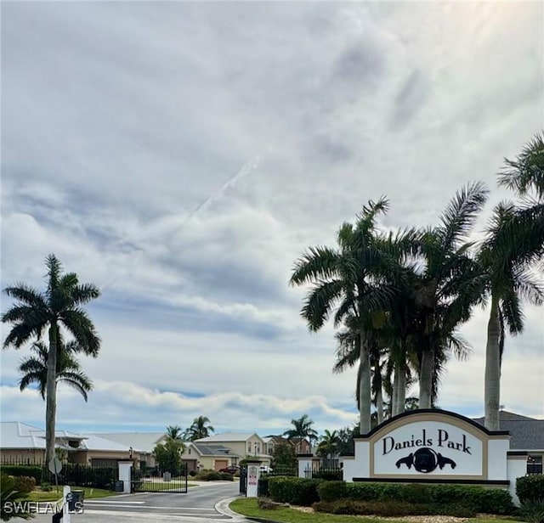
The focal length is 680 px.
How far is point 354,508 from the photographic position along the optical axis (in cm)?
2308

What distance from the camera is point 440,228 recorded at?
30438mm

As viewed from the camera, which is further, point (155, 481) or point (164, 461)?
point (164, 461)

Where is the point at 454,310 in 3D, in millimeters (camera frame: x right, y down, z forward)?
(7372, 1976, 27625)

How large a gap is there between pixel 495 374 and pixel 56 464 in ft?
59.7

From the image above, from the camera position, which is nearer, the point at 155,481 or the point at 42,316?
the point at 42,316

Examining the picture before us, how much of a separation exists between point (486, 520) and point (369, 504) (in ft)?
13.8

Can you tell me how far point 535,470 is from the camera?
39.8 meters

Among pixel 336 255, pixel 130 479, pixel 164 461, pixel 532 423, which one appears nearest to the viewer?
pixel 336 255

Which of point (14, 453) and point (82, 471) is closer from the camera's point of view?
point (82, 471)

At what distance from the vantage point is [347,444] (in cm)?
6994

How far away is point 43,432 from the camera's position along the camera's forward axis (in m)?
55.7

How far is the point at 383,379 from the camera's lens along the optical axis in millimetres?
44406

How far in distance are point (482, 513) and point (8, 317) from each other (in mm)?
28931

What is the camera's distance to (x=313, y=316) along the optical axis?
30719 mm

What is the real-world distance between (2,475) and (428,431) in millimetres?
16160

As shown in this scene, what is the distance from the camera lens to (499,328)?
2639 centimetres

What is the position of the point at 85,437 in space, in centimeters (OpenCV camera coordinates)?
(-1619, 1530, 5928)

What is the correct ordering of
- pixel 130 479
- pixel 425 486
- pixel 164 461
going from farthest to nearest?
pixel 164 461 → pixel 130 479 → pixel 425 486

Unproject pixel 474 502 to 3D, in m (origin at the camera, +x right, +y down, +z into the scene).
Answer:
(6.82, 8.11, 23.00)

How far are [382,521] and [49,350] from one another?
25.9 meters

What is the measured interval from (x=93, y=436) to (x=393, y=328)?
44041 millimetres

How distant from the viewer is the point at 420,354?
3097 cm
